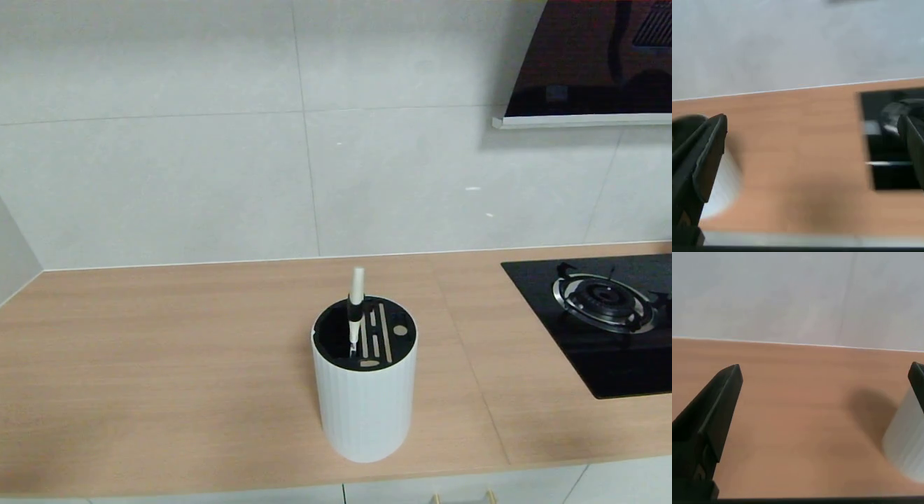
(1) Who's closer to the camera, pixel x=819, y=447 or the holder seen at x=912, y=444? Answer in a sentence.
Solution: I'd say the holder seen at x=912, y=444.
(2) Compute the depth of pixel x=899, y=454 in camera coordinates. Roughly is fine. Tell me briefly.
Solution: Estimated at 0.49m.
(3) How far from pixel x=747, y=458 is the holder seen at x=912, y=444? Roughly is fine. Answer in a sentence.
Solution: It comes to 0.35m.
